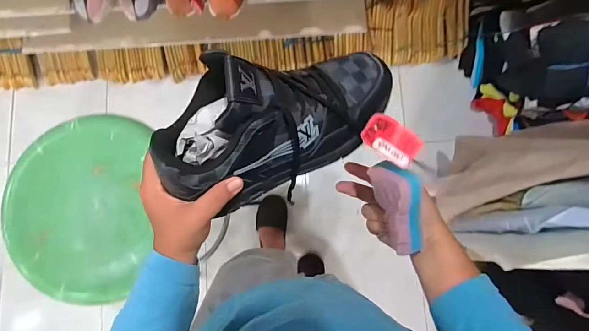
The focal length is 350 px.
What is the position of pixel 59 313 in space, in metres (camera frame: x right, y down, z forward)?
(-1.043, 0.659, 1.490)

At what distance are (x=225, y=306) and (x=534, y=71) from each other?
3.929 ft

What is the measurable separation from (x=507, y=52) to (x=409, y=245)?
1113 mm

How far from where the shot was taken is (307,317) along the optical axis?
387 mm

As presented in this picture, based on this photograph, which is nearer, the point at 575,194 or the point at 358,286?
the point at 575,194

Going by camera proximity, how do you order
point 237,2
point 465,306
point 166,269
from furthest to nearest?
point 237,2 > point 465,306 > point 166,269

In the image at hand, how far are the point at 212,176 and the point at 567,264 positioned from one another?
0.71 meters

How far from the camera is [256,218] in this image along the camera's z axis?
53.06 inches

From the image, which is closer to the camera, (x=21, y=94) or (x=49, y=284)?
(x=49, y=284)

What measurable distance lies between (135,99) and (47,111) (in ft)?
1.30

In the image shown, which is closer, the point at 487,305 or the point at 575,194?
the point at 487,305

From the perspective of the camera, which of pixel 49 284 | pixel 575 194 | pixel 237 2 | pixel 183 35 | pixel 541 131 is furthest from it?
pixel 541 131

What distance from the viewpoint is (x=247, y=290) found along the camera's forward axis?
599 millimetres

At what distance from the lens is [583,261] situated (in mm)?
677

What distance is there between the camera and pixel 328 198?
136.0 centimetres

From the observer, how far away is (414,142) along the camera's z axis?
39.6cm

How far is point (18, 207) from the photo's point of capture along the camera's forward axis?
58.0 cm

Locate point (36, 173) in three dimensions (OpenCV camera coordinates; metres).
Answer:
(-0.468, 0.014, 0.598)

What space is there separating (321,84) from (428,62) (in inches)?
47.54

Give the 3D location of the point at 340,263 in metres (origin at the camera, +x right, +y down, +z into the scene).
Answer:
(0.165, 0.365, 1.332)

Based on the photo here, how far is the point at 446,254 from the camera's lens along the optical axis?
0.45 meters

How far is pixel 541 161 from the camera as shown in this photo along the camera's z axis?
751mm

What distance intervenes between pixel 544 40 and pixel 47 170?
1377mm
